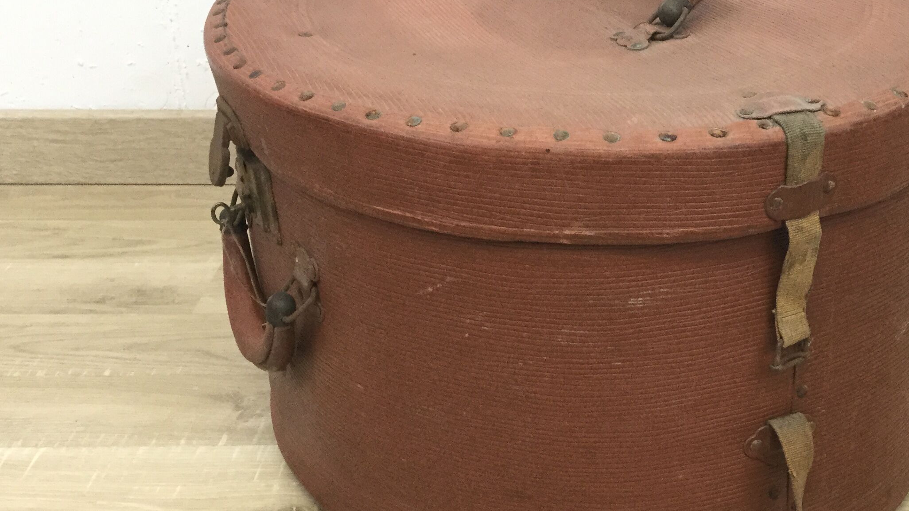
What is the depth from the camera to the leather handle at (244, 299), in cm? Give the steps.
Edges: (234, 193), (261, 369)
Physical span across the line of sight ≈ 11.2 cm
Span in the image = sqrt((261 - 234)^2 + (369 - 193)^2) = 178 px
Focal length ≈ 1290 px
Distance from the camera = focal length * physical span / span in the image = 1290 * 11.2 / 178 = 81.2 cm
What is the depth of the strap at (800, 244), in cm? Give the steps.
Edges: (797, 112), (800, 341)
Physical span across the line of sight ≈ 12.2 cm
Span in the image = sqrt((800 - 797)^2 + (341 - 112)^2) = 229 px
Distance from the camera = focal length * physical span / span in the image = 1290 * 12.2 / 229 = 68.7 cm
